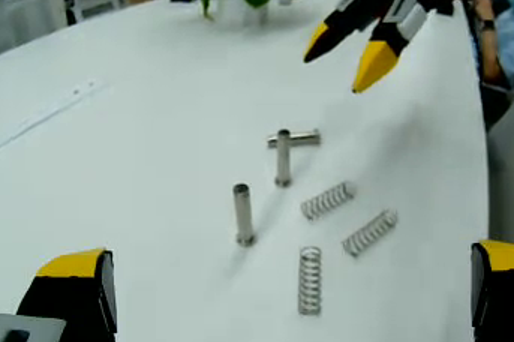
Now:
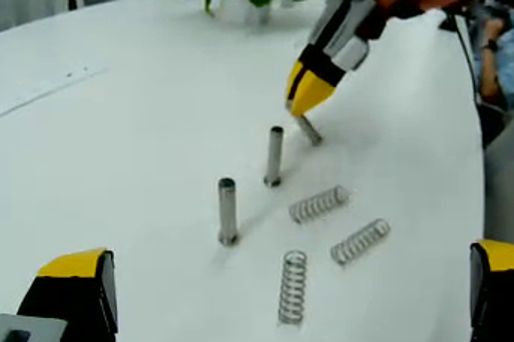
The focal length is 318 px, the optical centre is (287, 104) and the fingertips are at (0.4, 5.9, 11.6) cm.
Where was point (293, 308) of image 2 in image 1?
[311, 300]
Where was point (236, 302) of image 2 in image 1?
[256, 299]
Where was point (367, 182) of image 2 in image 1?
[375, 174]
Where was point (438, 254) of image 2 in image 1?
[446, 240]
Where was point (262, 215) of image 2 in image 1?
[276, 215]
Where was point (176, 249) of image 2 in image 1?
[195, 254]
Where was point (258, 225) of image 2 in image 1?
[272, 225]
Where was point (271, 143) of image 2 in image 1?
[280, 145]
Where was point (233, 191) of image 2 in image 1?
[247, 195]
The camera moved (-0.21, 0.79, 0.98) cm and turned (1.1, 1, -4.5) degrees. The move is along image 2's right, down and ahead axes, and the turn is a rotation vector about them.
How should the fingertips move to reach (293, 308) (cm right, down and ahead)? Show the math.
In image 1: (311, 300)
Lens distortion: too large to triangulate
Depth by eye ≈ 18.1 cm
Right of the camera ≈ 0.4 cm
Down from the camera ≈ 13.6 cm
Offset = (right, down, depth) − fingertips = (0.4, 13.6, 18.1) − (0.4, 5.9, 11.6) = (0.0, 7.7, 6.5) cm
Would the fingertips close on that exact spot? no
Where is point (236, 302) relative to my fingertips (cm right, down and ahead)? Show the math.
In image 1: (256, 299)
Lens distortion: too large to triangulate
Depth by eye ≈ 18.1 cm
Right of the camera ≈ -3.4 cm
Down from the camera ≈ 13.2 cm
Offset = (right, down, depth) − fingertips = (-3.4, 13.2, 18.1) − (0.4, 5.9, 11.6) = (-3.8, 7.3, 6.5) cm
Would the fingertips close on that exact spot? no
